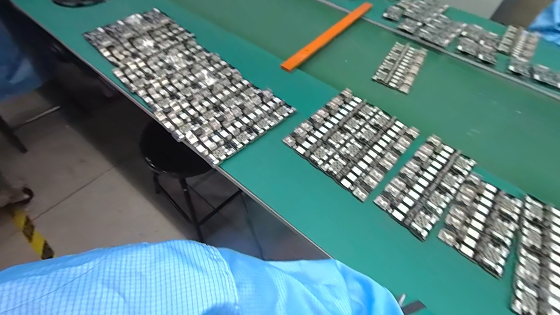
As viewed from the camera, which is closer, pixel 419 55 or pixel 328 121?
pixel 328 121

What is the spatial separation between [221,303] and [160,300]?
0.118 feet

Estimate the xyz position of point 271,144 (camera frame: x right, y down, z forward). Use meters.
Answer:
(-0.018, -0.027, 0.510)

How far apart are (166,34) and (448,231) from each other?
0.820m

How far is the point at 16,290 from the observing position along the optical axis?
0.129 m

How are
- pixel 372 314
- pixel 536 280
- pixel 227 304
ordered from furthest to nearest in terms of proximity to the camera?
pixel 536 280 > pixel 372 314 > pixel 227 304

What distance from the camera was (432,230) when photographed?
0.417 meters

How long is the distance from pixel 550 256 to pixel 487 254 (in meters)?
0.103

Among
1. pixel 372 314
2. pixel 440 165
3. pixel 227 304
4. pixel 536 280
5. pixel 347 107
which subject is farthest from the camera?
pixel 347 107

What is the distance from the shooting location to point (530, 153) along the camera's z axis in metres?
0.588

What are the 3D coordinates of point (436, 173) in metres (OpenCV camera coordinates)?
(0.300, 0.031, 0.481)

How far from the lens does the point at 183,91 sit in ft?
1.887

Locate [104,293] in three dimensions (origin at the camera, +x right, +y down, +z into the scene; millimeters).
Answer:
(-97, 75, 138)

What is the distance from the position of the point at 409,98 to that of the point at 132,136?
1.591 m

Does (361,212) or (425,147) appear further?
(425,147)

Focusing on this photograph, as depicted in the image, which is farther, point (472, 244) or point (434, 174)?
point (434, 174)

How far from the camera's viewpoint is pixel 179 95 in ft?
1.854

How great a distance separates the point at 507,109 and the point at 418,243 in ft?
1.586

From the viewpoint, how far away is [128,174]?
4.195ft

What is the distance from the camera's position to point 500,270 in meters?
0.385

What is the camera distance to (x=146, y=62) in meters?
0.630

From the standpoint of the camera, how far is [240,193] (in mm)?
1068

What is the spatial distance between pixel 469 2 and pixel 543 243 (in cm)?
166.4
